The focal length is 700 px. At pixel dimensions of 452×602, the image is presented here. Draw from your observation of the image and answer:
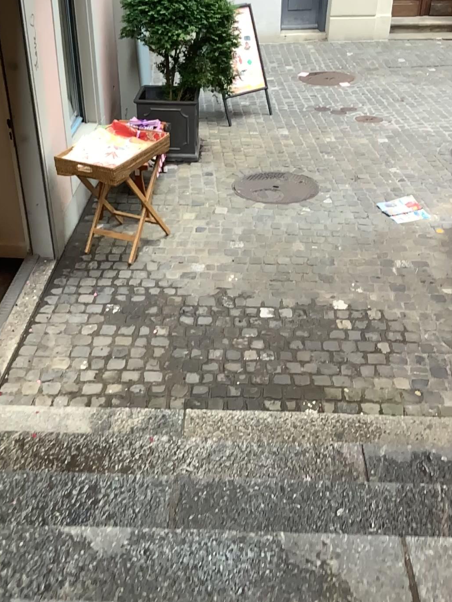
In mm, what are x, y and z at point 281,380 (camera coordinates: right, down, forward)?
(291, 410, 3675)

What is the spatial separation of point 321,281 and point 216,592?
9.29 feet

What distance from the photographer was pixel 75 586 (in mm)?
1930

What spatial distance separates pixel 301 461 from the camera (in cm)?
280

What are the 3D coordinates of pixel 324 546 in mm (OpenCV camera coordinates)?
(291, 724, 2115)

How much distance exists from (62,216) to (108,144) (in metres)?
0.56

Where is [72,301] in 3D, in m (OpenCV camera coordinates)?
(-0.94, 0.00, 4.27)

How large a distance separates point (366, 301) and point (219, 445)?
1707mm

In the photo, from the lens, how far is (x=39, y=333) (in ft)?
13.0

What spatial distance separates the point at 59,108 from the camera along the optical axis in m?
4.44

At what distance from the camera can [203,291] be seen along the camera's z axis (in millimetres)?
4386

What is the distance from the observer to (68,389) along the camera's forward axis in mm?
3491

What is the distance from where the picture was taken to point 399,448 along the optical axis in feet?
9.74

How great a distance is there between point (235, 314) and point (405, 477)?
1.76m

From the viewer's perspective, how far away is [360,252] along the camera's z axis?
475cm

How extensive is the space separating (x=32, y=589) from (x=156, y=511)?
51 centimetres

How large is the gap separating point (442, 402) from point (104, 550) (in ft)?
6.49

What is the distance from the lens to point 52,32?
4.24 meters
